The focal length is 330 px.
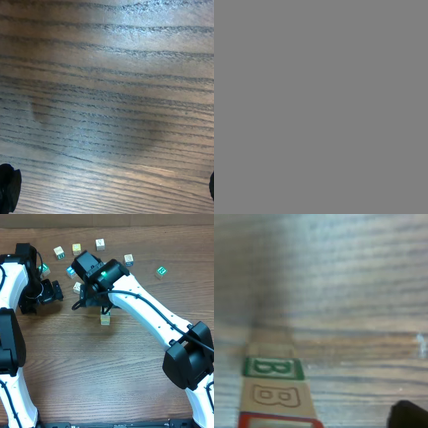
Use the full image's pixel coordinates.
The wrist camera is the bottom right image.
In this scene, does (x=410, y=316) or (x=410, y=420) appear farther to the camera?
(x=410, y=316)

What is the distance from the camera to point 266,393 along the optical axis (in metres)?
0.134

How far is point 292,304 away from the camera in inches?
8.09

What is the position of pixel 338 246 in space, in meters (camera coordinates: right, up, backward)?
(0.010, 0.045, -0.202)

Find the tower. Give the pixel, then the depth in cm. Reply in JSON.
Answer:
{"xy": [274, 419], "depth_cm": 11.5}

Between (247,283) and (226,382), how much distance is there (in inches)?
2.63

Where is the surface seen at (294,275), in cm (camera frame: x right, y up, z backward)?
(-1.6, 2.8, -20.1)

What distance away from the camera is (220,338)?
7.97 inches

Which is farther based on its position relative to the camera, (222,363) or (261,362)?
(222,363)

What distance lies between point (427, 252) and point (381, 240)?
0.028m

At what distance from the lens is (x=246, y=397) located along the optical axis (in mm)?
130

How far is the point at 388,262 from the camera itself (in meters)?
0.209

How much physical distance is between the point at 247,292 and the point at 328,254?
54 mm

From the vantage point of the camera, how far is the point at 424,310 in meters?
0.220

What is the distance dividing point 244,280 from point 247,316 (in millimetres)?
23

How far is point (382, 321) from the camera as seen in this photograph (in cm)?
21.7

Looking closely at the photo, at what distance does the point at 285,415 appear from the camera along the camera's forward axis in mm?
119

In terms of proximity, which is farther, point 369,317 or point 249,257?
point 369,317
